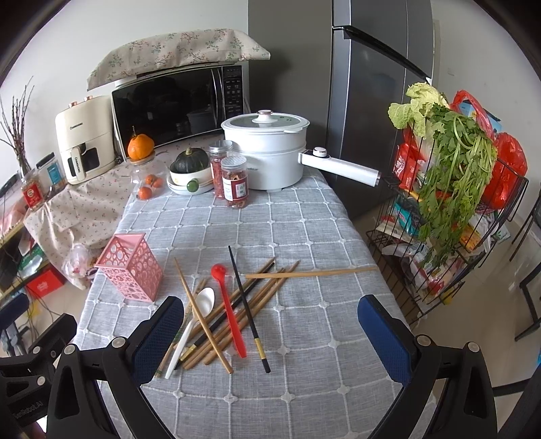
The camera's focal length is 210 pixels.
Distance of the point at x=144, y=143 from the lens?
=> about 44.3cm
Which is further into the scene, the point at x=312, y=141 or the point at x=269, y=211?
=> the point at x=312, y=141
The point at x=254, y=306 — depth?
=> about 31.2cm
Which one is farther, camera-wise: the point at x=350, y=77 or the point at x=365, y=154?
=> the point at x=365, y=154
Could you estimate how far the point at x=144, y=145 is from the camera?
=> about 44.4cm
